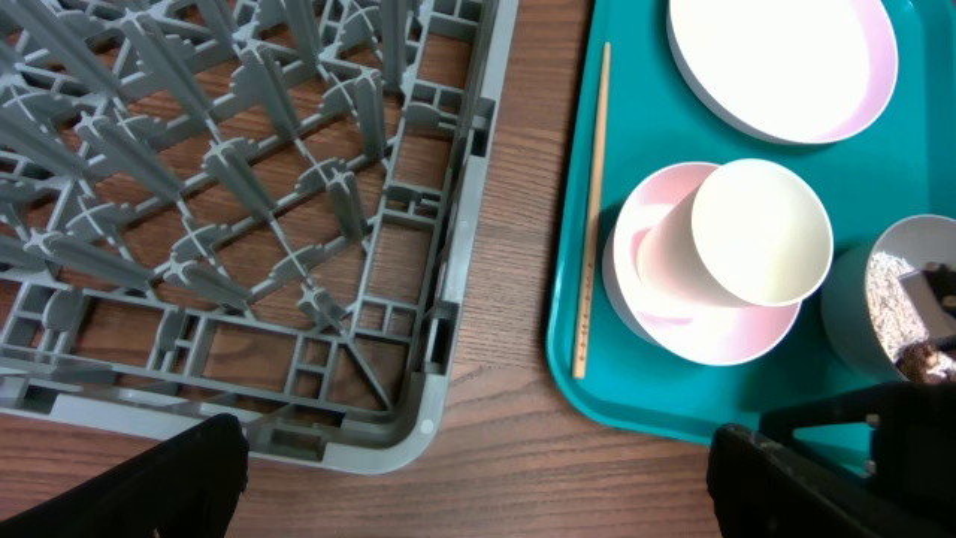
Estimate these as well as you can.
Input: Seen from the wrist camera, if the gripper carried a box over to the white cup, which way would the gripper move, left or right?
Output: right
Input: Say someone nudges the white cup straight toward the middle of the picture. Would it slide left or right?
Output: left
